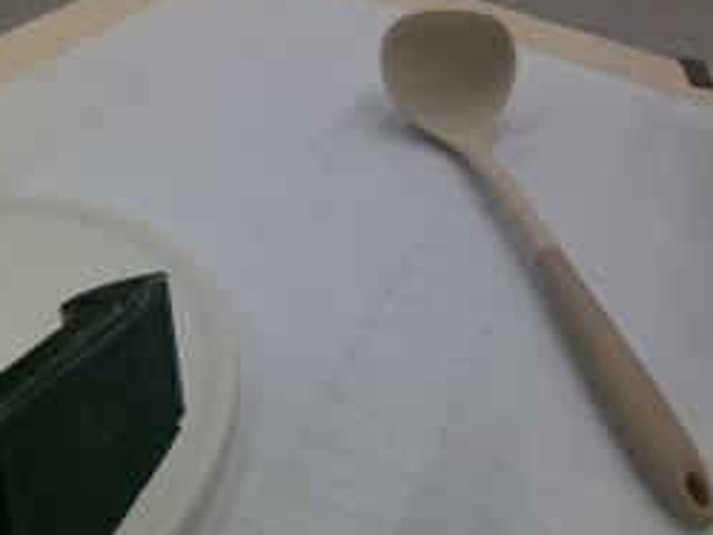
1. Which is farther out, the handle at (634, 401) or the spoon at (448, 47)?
spoon
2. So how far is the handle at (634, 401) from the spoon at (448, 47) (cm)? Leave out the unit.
23.1
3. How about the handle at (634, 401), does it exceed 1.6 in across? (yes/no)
No.
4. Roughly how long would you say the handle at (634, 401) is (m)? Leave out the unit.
0.132
